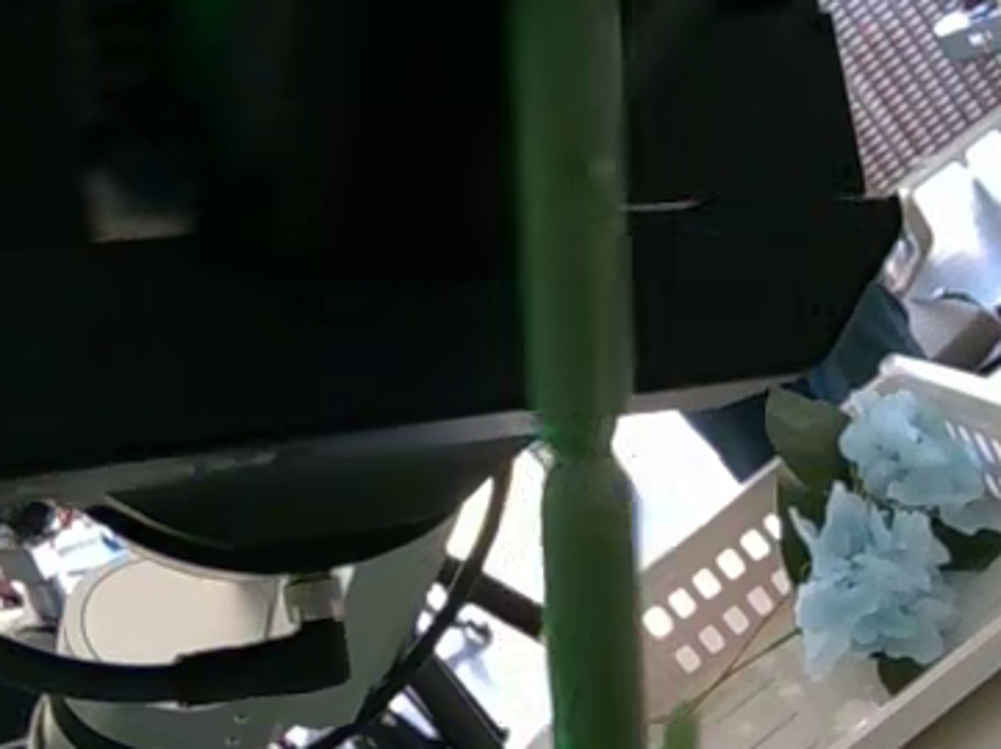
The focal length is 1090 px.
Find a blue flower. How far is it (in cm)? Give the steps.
Pixel: (869, 578)
Opposite edges: (860, 497), (881, 651)
Size in pixels = sqrt((881 - 860)^2 + (651 - 497)^2) = 155 px
True size ≈ 10.7 cm
Depth = focal length * true size / size in pixels = 1090 * 10.7 / 155 = 75.2 cm
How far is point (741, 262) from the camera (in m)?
0.12
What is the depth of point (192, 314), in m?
0.10
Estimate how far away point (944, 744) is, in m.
0.65
